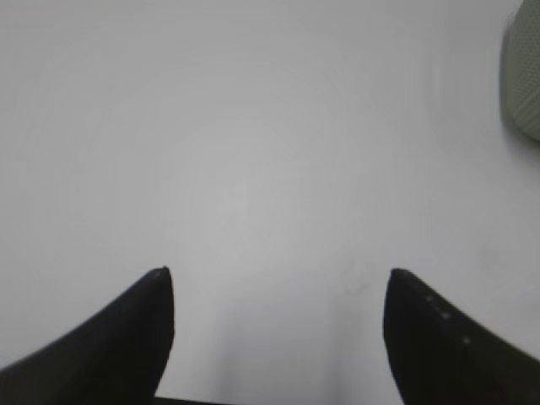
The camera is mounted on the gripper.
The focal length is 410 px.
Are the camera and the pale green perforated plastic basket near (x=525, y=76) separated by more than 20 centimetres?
yes
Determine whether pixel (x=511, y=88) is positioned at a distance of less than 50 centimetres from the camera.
yes
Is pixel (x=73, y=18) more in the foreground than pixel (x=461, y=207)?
no
